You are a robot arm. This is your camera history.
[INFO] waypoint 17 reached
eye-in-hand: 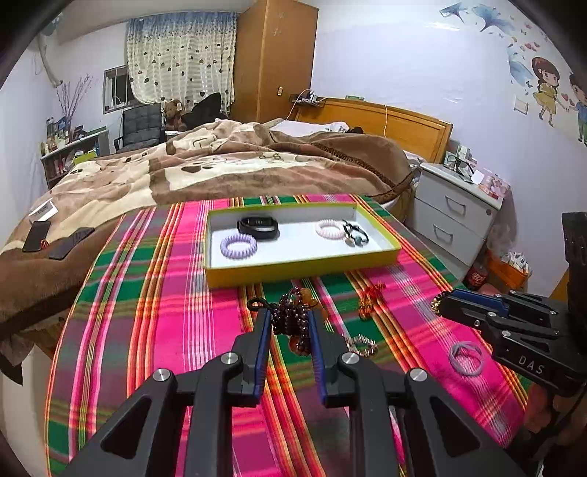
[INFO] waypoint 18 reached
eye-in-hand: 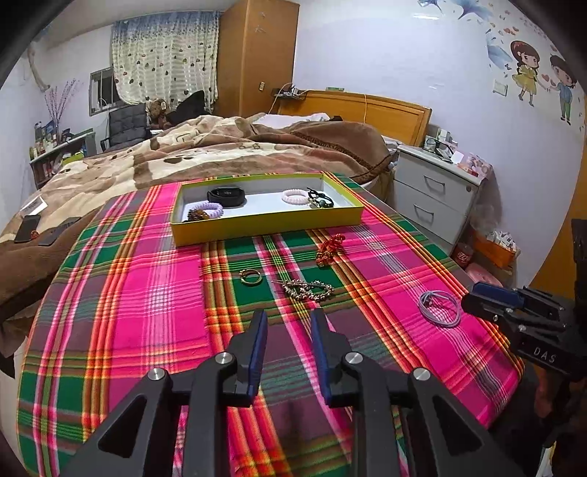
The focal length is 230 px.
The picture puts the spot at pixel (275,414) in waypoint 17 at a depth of 15.6 cm.
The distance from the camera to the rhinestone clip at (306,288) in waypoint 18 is 23.1 cm.
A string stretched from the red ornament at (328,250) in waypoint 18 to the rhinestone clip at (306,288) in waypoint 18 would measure 7.0 cm.
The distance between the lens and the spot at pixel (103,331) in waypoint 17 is 18.3 cm.
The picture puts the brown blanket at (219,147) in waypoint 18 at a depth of 98.7 cm.
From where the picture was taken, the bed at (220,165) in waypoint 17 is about 81.1 cm away.
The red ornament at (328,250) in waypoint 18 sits 27.9 cm from the camera.
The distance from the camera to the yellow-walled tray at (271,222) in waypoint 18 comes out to 29.5 cm.
